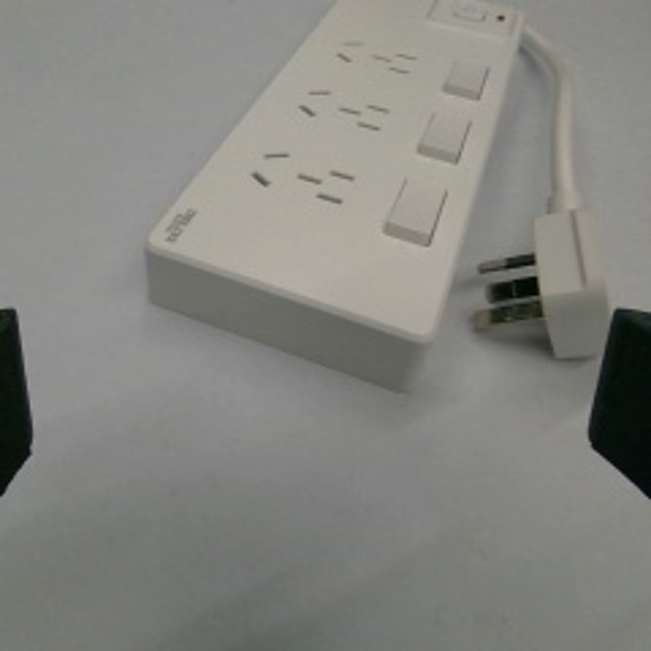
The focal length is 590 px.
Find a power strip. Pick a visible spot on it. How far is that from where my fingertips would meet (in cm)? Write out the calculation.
Where the fingertips would meet: pixel (324, 336), depth ≈ 11.2 cm
Power strip: pixel (305, 242), depth ≈ 17.3 cm
Forward = object depth - fingertip depth = 17.3 - 11.2 = 6.1 cm
Right of the fingertips ≈ 0.0 cm
Down from the fingertips ≈ -2.6 cm
Distance = √(forward² + right² + down²) = √(6.1² + 0.0² + (-2.6)²) = 6.6 cm
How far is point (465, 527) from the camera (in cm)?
14.8
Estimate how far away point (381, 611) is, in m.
0.135
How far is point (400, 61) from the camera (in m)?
0.242
